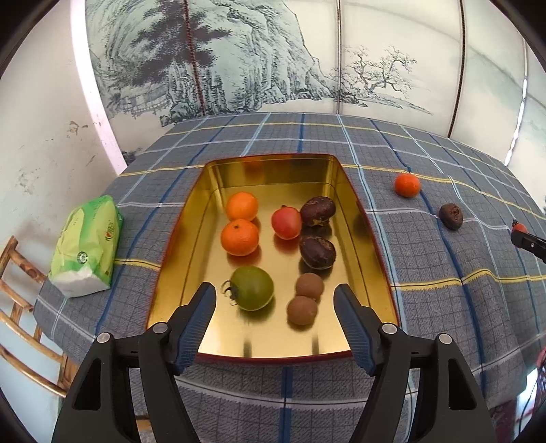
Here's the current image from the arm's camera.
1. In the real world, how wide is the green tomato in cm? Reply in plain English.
That'd be about 3.5 centimeters.
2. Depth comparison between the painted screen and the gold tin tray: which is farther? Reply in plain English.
The painted screen lies farther out.
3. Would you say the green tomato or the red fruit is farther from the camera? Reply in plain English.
Probably the red fruit.
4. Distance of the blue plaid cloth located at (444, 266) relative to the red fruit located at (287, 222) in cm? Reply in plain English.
Close to 19.4 centimeters.
